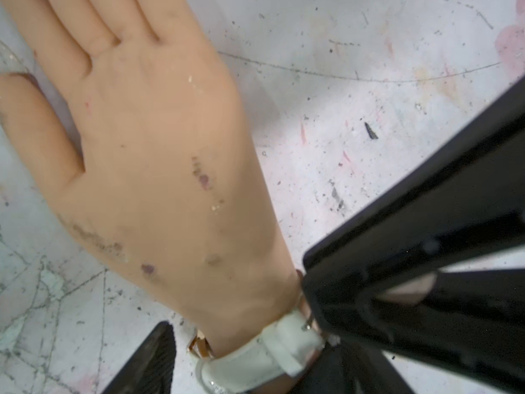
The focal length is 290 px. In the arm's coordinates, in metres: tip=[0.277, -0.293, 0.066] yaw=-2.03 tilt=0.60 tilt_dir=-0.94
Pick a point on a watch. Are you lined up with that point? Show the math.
Watch: at (278, 353)
Going straight down, the gripper lands at: (256, 334)
Offset right in the image ≈ 0.006 m
Offset up in the image ≈ -0.004 m
Image right, in the arm's axes = (cos(yaw), sin(yaw)) = (cos(-2.03), sin(-2.03)) = (-0.443, -0.896)
Image up, in the arm's axes = (-sin(yaw), cos(yaw)) = (0.896, -0.443)
Move = offset right × image right + offset up × image up = 0.006 × (-0.443, -0.896) + (-0.004) × (0.896, -0.443) = (-0.006, -0.004) m
Goal = tip + move = (0.277, -0.293) + (-0.006, -0.004) = (0.271, -0.297) m
Length of the move = √((-0.006)² + (-0.004)²) = 0.007 m
Lined up (within 0.02 m)? 0.007 < 0.02, so yes
